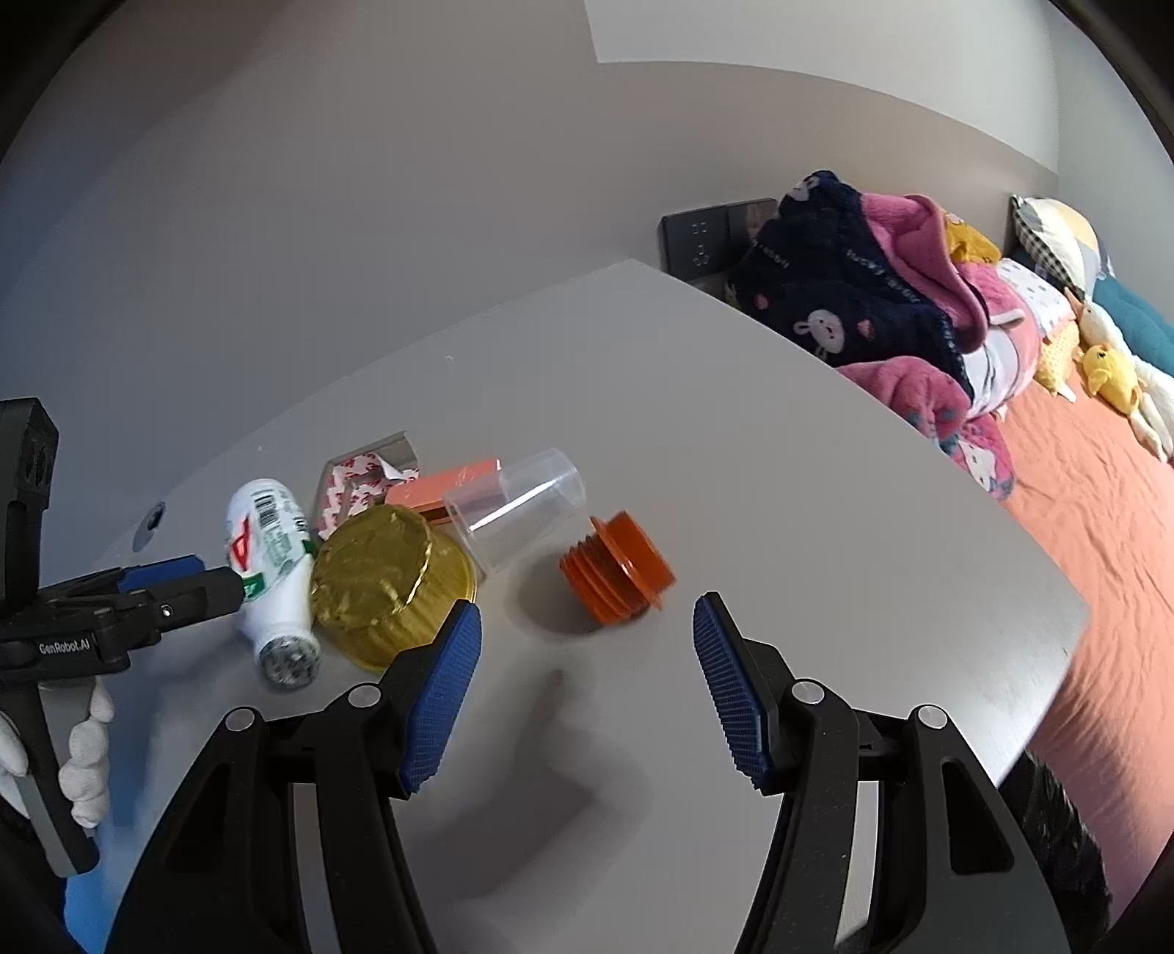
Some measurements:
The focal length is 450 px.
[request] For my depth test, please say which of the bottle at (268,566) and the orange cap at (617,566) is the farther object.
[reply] bottle
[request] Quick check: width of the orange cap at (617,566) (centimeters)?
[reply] 3.3
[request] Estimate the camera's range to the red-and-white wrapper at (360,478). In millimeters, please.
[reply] 231
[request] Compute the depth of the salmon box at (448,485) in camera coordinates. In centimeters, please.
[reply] 22.4
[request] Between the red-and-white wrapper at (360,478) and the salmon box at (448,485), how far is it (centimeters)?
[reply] 5.7
